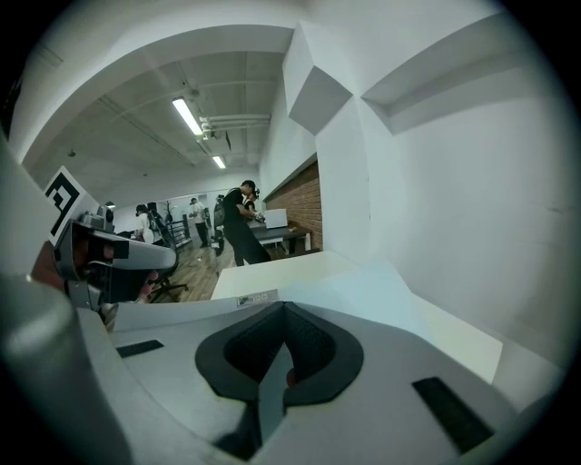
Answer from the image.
Is pixel (310, 199) further back in the scene than pixel (359, 137)? (yes/no)
Yes.
Compute the depth of pixel (292, 230) in camera coordinates. Measure in m. Just the number.
1.519
I'd like the distance from the camera to pixel (392, 261). Measure in m. Just the number.
0.524
how far is it pixel (392, 261) to pixel (330, 171)
Measure in m. Just the number.
0.538
Pick the nearer of pixel (330, 171) and pixel (212, 153).
pixel (330, 171)
Can you tell how far pixel (368, 261) is from the camera (m)? Just the number.
0.505
Pixel (359, 137) from pixel (292, 230), distance (m)? Just the number.
1.158
